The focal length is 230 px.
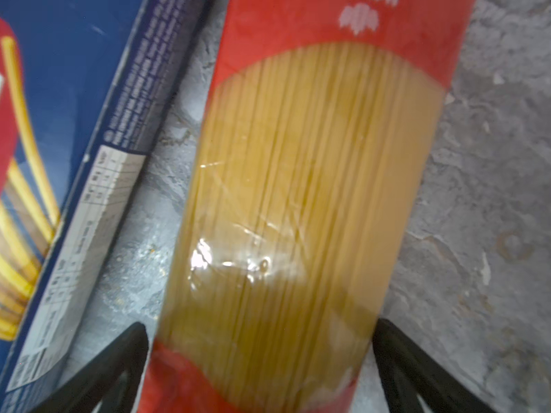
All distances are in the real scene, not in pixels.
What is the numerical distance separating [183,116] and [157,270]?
0.068 m

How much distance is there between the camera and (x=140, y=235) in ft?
0.342

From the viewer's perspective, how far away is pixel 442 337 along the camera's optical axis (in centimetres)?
10.6

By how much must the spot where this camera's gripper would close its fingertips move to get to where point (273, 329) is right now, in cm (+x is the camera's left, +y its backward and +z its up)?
(-0.8, 2.0, 1.2)

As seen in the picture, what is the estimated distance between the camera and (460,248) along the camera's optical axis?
0.102 meters

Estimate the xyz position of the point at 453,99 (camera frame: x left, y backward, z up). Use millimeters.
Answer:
(-70, -97, 40)

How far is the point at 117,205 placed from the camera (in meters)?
0.089

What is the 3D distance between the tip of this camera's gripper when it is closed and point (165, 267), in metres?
0.050

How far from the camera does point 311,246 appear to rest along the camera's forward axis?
73 millimetres

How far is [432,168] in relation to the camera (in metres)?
0.100

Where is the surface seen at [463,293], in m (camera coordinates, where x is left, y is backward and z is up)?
(-0.078, -0.104, -0.034)

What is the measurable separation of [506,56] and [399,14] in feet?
0.191

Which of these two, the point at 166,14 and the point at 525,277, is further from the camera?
the point at 525,277

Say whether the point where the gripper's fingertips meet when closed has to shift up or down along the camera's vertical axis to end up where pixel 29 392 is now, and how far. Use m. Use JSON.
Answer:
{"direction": "down", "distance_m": 0.025}

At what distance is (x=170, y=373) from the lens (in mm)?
78

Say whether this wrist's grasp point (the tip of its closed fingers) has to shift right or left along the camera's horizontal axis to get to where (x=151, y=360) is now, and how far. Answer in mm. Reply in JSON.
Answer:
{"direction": "left", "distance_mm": 35}

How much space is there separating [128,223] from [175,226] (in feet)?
0.074

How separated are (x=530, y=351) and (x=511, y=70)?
0.350 feet

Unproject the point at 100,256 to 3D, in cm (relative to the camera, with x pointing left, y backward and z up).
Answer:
(7.6, -9.4, -2.0)

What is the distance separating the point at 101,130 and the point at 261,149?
5.2 centimetres

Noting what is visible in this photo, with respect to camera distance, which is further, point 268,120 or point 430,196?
point 430,196

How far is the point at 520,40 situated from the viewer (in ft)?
0.312

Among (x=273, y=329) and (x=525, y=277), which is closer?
(x=273, y=329)

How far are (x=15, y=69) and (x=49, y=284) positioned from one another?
0.066m

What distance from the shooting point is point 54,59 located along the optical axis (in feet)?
0.200
